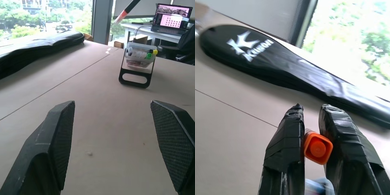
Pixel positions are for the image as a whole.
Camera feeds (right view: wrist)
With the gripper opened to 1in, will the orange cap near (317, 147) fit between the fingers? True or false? true
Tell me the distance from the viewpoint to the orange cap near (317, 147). 2.6in
